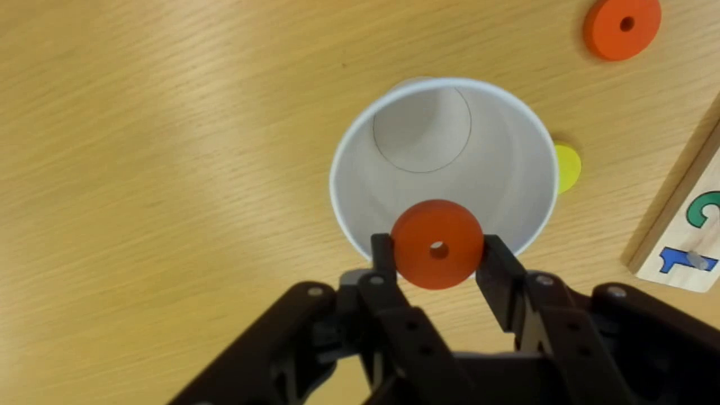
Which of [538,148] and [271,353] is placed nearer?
[271,353]

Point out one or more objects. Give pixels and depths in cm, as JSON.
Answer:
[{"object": "loose orange disc", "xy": [611, 27], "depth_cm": 22.6}]

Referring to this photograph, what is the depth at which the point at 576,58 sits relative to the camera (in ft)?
0.793

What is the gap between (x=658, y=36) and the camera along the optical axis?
0.234 meters

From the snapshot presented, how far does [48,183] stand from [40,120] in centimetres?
4.6

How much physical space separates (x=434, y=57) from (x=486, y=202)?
0.097 m

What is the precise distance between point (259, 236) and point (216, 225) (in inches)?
1.24

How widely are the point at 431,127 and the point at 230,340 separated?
0.800 ft

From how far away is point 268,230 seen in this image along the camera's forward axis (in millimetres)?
303

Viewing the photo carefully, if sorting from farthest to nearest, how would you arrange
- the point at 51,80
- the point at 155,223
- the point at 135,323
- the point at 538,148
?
the point at 135,323, the point at 155,223, the point at 51,80, the point at 538,148

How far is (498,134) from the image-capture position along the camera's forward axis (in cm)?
20.7

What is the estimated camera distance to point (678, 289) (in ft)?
1.009

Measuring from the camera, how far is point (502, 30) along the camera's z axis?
237 mm

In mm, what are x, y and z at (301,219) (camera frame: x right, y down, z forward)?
(-43, 11, 298)

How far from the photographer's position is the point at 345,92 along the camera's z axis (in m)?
0.257

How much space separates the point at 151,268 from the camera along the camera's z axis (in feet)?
1.058

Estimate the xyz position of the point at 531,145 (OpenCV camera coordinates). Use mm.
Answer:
(69, -24, 169)

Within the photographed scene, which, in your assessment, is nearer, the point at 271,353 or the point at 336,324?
the point at 271,353
